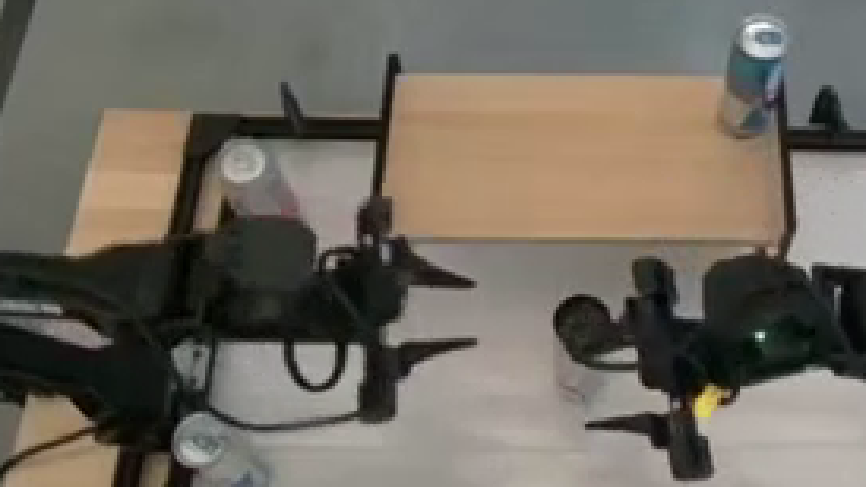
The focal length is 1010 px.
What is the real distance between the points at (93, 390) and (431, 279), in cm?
32.5
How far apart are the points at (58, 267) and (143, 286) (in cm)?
6.3
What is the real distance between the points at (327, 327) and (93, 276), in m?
0.169
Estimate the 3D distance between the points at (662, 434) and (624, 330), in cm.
9.0
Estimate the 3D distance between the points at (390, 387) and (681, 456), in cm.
23.1
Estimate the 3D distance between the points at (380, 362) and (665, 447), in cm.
23.5
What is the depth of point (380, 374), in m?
0.783
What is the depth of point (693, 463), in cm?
77.7
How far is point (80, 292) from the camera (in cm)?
72.5
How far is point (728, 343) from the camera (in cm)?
77.9
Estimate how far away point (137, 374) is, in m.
0.917
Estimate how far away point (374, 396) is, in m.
0.781
